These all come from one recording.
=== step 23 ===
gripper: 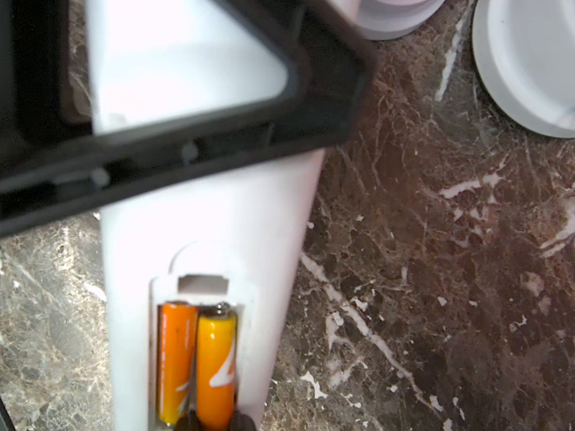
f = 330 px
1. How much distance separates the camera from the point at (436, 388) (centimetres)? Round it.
roughly 23 cm
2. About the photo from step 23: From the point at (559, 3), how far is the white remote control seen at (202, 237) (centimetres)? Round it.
roughly 22 cm
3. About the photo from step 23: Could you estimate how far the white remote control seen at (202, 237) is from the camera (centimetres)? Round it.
roughly 7 cm
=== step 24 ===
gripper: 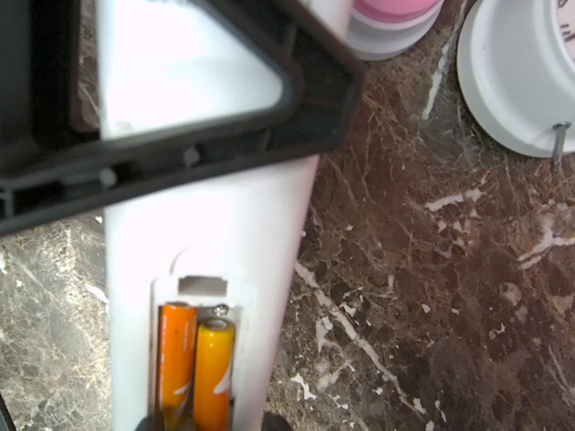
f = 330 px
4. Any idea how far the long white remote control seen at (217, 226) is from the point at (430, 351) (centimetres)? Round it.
roughly 22 cm
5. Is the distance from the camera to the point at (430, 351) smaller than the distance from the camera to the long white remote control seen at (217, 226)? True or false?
false
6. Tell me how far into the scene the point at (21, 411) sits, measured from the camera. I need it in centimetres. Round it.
roughly 17 cm
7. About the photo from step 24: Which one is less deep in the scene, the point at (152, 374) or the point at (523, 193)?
the point at (152, 374)
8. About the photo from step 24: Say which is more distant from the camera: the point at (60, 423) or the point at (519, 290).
the point at (519, 290)
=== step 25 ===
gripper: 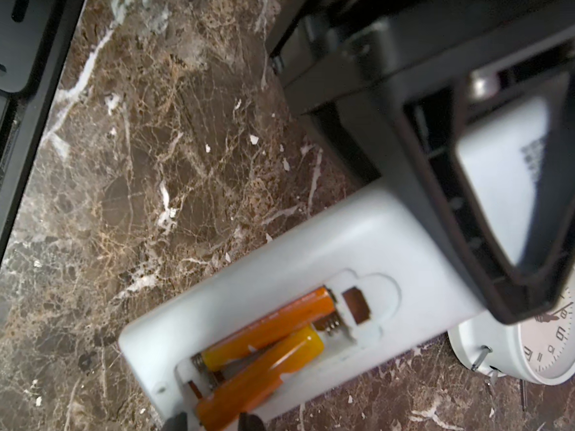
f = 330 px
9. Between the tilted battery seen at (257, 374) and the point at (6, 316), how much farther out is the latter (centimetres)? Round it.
roughly 6 cm
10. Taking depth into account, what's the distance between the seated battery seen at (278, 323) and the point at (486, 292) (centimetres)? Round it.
roughly 6 cm
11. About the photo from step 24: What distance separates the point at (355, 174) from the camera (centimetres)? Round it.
roughly 24 cm
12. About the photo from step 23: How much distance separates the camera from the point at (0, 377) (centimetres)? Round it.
roughly 16 cm
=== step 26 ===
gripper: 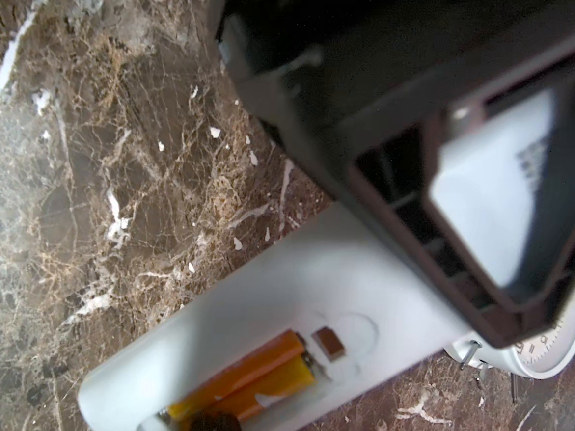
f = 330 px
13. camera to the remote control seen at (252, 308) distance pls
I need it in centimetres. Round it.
roughly 8 cm
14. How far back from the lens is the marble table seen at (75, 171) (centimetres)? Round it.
roughly 17 cm
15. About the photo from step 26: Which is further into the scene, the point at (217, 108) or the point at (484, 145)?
the point at (217, 108)
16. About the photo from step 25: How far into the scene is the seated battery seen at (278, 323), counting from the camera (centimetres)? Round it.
roughly 10 cm
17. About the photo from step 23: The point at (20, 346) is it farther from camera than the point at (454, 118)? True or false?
false
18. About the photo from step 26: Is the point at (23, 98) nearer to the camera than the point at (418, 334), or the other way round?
the point at (418, 334)
